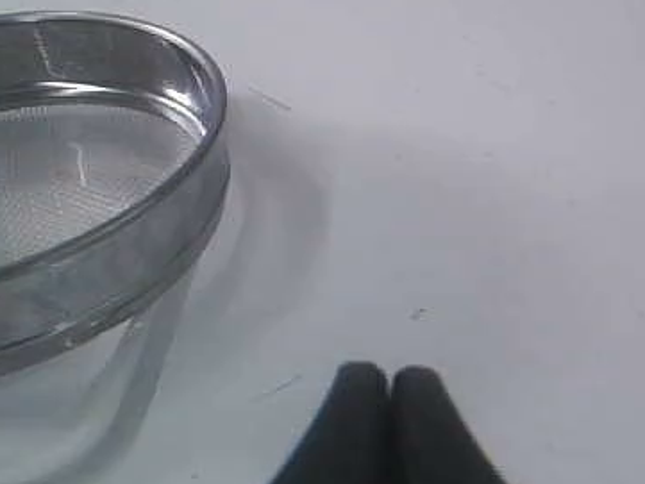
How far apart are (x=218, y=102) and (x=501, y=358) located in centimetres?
15.7

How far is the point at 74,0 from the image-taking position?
24.21 inches

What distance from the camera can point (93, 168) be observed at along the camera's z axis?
439 millimetres

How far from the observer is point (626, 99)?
1.606 feet

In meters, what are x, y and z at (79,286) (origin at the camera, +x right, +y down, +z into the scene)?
(-0.087, 0.016, 0.326)

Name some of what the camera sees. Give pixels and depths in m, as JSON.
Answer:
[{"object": "sieve", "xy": [8, 193], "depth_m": 0.426}]

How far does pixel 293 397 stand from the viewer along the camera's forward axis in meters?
0.333

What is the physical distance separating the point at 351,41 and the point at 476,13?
0.308 ft

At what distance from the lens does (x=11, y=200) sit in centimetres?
42.2

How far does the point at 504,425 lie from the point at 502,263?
0.089m

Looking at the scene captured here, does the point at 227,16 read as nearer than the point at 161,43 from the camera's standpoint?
No

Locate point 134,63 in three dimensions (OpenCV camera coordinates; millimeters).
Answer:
(-93, -90, 446)

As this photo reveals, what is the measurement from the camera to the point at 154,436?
0.322 metres

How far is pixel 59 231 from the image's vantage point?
40.5 cm

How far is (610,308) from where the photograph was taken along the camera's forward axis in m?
0.360

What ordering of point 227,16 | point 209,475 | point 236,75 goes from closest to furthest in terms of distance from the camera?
1. point 209,475
2. point 236,75
3. point 227,16

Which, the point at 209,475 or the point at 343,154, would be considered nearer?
the point at 209,475

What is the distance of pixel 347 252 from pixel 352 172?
6.3 centimetres
